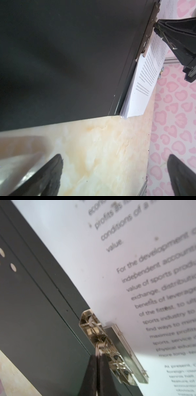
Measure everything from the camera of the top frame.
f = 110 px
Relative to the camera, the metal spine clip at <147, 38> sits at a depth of 20 centimetres.
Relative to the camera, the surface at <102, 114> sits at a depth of 17 centimetres.
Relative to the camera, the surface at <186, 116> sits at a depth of 60 centimetres.
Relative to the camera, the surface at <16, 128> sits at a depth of 9 centimetres.
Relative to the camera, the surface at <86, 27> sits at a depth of 11 centimetres.
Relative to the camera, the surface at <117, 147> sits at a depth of 23 centimetres.
